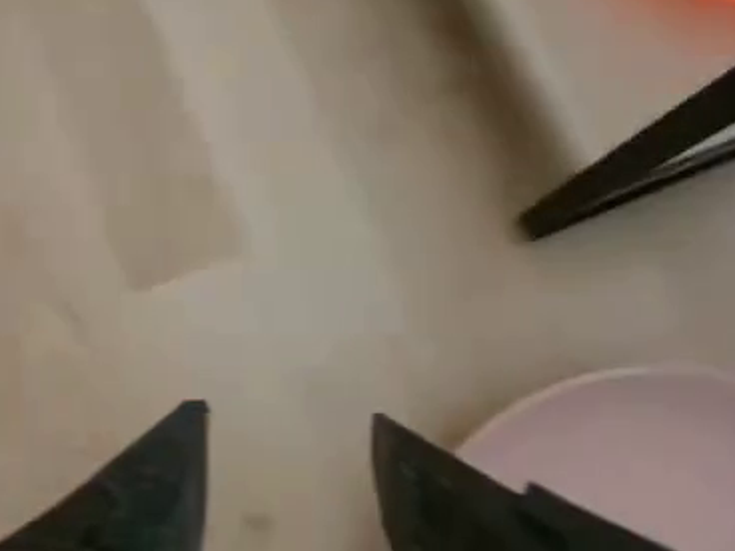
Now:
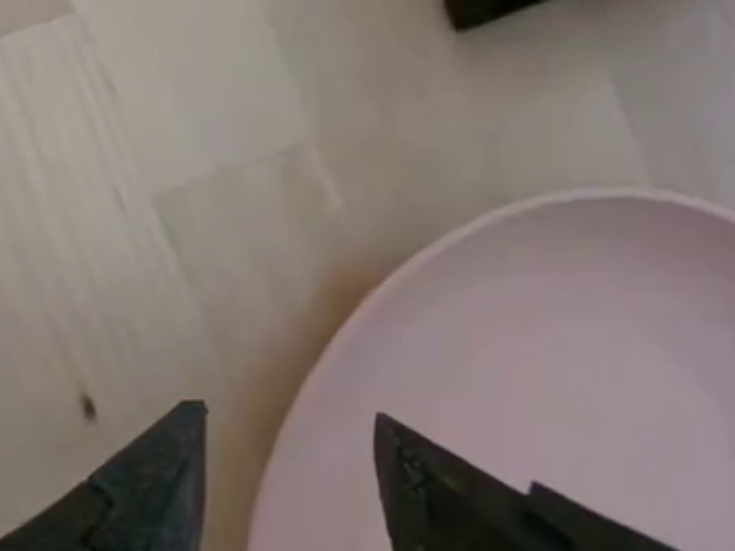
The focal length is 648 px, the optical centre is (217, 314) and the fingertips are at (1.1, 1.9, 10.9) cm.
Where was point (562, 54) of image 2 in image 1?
[616, 254]
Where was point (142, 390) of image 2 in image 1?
[299, 508]
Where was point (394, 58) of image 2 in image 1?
[478, 266]
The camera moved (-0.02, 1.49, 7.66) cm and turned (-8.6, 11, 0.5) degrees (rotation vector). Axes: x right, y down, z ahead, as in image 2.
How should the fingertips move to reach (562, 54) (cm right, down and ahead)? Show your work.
In image 1: (616, 254)
Lens distortion: small
With the camera's turn undone = (616, 254) rotated by (8.6, -11, -0.5) degrees = (467, 161)
Shift in y = 161 − 54 = 107 px
Pixels from centre = 161 − 314 = -153 px
Depth = (focal length × move down − pixels from centre × move ahead) ÷ shift = (648 × 1.49 − (-153) × 7.66) ÷ 107 = (965.52 − (-1171.98)) ÷ 107 = 2137.5 ÷ 107 = 20.0 cm
Right of the camera ≈ 10.8 cm
Down from the camera ≈ -8.1 cm
From the fingertips = (right, down, depth) − fingertips = (10.8, -8.1, 20.0) − (1.1, 1.9, 10.9) = (9.7, -10.0, 9.1) cm
If I closed now, would that point be between the fingertips? no
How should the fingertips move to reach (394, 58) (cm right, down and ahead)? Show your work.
In image 1: (478, 266)
Lens distortion: small
With the camera's turn undone = (478, 266) rotated by (8.6, -11, -0.5) degrees = (345, 170)
Shift in y = 170 − 58 = 112 px
Pixels from centre = 170 − 314 = -144 px
Depth = (focal length × move down − pixels from centre × move ahead) ÷ shift = (648 × 1.49 − (-144) × 7.66) ÷ 112 = (965.52 − (-1103.04)) ÷ 112 = 2068.56 ÷ 112 = 18.5 cm
Right of the camera = (x − centre x) × depth ÷ focal length = (394 − 217) × 18.5 ÷ 648 = 5.1 cm
Down from the camera = (y − centre y) × depth ÷ focal length = (58 − 314) × 18.5 ÷ 648 = -7.3 cm
From the fingertips = (right, down, depth) − fingertips = (5.1, -7.3, 18.5) − (1.1, 1.9, 10.9) = (4.0, -9.2, 7.6) cm
If I closed now, would that point be between the fingertips? no
